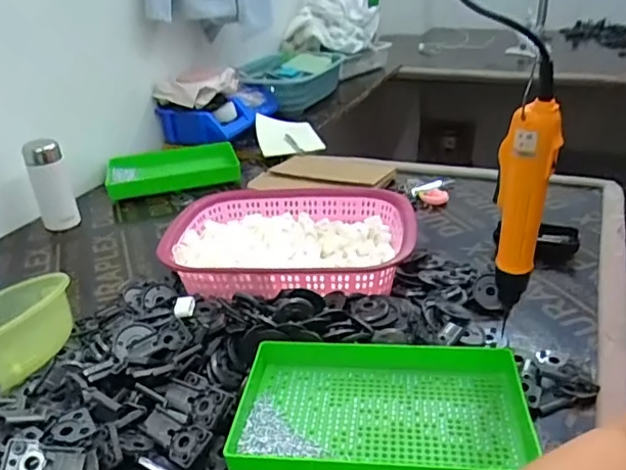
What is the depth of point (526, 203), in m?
0.48
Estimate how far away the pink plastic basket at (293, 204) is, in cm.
74.3
